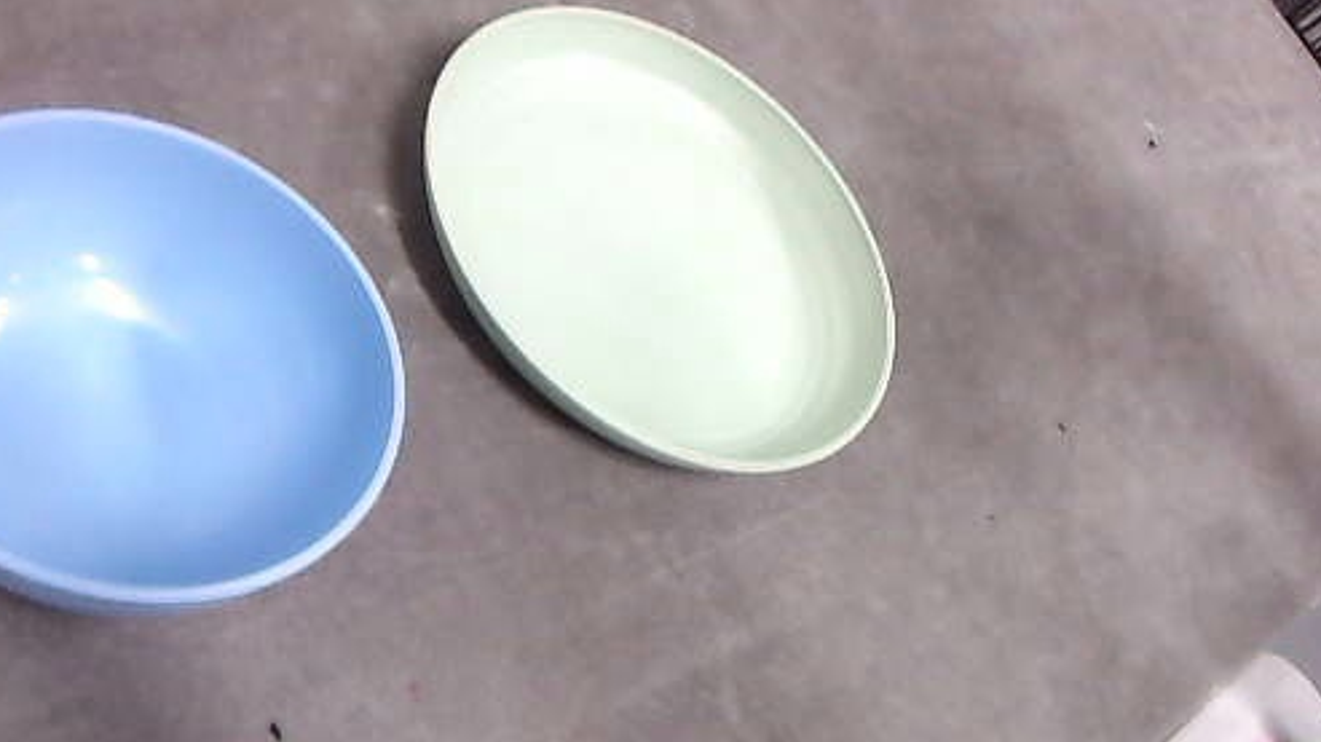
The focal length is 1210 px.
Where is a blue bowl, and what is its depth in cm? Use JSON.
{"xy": [113, 362], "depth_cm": 34.1}
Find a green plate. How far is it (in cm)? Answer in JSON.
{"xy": [649, 234], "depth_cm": 47.4}
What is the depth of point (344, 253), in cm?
33.8
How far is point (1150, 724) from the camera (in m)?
0.491
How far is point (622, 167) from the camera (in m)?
0.481
